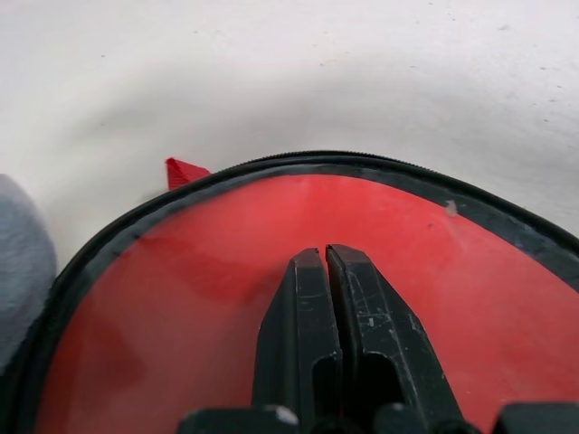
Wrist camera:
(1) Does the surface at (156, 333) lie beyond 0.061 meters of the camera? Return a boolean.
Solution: true
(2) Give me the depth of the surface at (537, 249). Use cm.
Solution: 11.4 centimeters
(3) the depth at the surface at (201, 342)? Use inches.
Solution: 3.9 inches
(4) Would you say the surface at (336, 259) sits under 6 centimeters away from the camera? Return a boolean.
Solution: false
